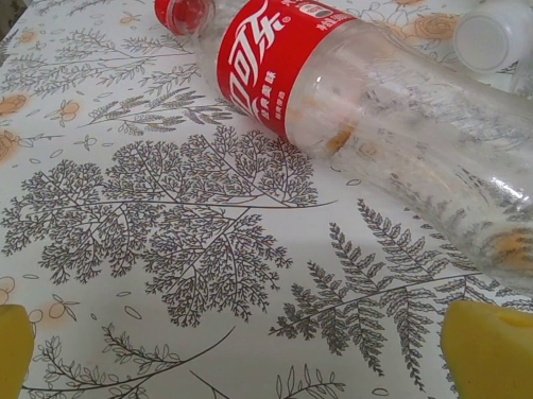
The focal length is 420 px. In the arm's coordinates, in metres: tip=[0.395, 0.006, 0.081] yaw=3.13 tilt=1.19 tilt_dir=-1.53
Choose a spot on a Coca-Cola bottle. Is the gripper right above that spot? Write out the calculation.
Coca-Cola bottle: pixel (330, 86)
Where the gripper would land: (257, 396)
Gap right in the picture ≈ 0.038 m
Gap up in the picture ≈ 0.095 m
Picture right, in the arm's axes = (cos(yaw), sin(yaw)) = (cos(3.13), sin(3.13)) = (-1.000, 0.012)
Picture up, in the arm's axes = (-sin(yaw), cos(yaw)) = (-0.012, -1.000)
Move = gap right · picture right + gap up · picture up = 0.038 · (-1.000, 0.012) + 0.095 · (-0.012, -1.000) = (-0.039, -0.095) m
New position = tip + move = (0.395, 0.006) + (-0.039, -0.095) = (0.356, -0.089) m
Distance to move = √((-0.039)² + (-0.095)²) = 0.103 m
Lined up (within 0.02 m)? 0.103 ≥ 0.02, so no
